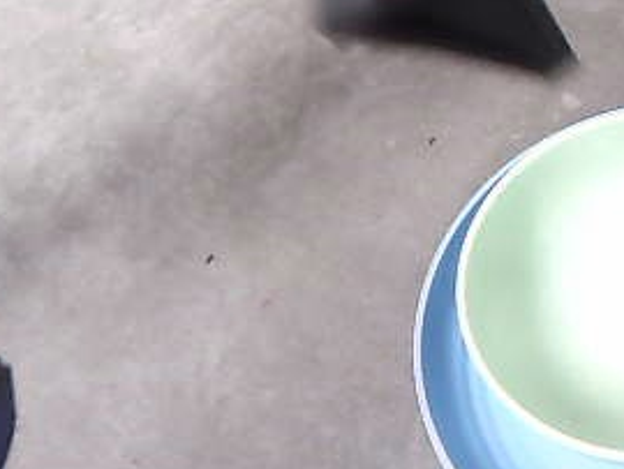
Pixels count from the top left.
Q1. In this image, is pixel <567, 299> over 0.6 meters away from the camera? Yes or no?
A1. no

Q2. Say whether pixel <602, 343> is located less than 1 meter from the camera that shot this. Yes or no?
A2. yes

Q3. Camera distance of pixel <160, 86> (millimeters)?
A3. ~586 millimeters

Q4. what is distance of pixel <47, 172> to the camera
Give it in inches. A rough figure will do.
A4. ~23 inches

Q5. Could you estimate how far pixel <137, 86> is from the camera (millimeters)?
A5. ~592 millimeters

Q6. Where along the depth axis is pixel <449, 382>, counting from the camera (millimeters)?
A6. ~413 millimeters

